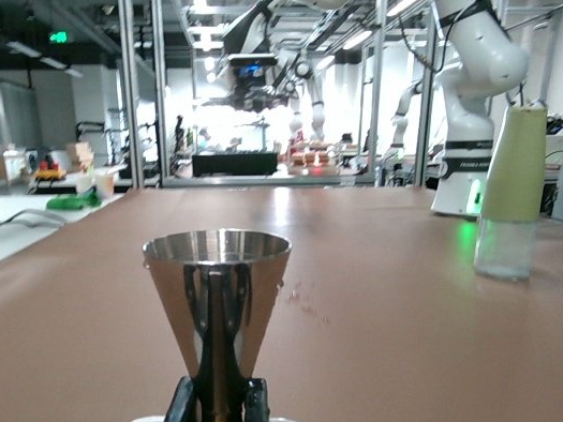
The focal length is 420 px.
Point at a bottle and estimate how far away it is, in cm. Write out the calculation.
Location: (509, 212)
Endpoints: (500, 277), (524, 106)
Span in the image = sqrt((524 - 500)**2 + (277 - 106)**2) = 173 px
Physical span ~ 23.2 cm
Depth = focal length * physical span / span in the image = 420 * 23.2 / 173 = 56.3 cm
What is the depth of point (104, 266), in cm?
67.6
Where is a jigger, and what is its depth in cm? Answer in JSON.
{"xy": [217, 279], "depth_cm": 11.4}
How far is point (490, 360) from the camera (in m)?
0.379
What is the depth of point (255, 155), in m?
2.348
